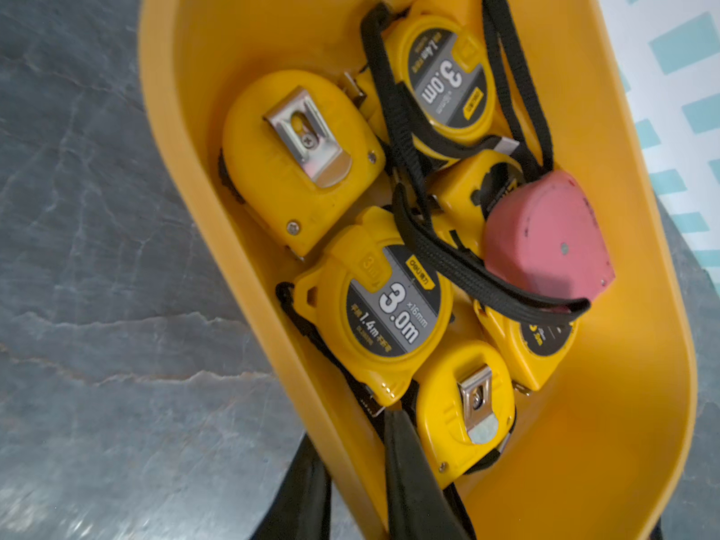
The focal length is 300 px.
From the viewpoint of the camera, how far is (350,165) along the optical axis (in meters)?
0.10

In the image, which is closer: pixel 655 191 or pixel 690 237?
pixel 655 191

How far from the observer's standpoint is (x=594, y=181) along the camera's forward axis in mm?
139

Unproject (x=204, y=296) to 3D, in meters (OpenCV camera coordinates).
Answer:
(-0.062, 0.010, 0.120)

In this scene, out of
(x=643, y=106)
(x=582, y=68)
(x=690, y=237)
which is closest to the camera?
(x=582, y=68)

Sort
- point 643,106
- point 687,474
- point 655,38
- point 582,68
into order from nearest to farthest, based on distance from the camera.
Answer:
point 582,68, point 655,38, point 643,106, point 687,474

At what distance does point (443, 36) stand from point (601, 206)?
3.99 inches

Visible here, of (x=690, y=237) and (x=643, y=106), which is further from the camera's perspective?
(x=690, y=237)

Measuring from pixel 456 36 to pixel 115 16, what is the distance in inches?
5.01

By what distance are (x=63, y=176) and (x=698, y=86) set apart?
0.39 metres

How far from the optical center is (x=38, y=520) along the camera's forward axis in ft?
0.33

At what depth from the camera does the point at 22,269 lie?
97 millimetres

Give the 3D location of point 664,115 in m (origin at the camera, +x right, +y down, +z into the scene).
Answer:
(0.251, -0.119, 0.249)

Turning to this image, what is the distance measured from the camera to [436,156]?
0.12m

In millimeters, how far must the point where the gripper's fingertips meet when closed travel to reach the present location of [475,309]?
69

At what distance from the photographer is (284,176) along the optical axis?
0.314ft

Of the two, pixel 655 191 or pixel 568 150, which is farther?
pixel 655 191

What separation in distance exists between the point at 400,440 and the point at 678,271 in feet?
1.17

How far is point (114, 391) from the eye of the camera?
108 millimetres

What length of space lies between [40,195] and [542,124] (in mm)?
201

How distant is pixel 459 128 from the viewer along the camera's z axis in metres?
0.12

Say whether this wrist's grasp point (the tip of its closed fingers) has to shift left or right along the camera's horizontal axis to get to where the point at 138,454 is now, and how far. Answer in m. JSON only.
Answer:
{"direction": "left", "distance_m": 0.081}

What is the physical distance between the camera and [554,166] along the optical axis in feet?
0.48

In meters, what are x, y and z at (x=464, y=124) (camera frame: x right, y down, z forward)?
(0.042, -0.055, 0.120)

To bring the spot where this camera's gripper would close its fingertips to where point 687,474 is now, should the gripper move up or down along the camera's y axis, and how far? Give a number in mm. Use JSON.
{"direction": "down", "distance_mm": 136}

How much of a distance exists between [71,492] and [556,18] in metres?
0.25

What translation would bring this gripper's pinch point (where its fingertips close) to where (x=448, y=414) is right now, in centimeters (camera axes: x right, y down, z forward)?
(3.4, 0.2, 1.6)
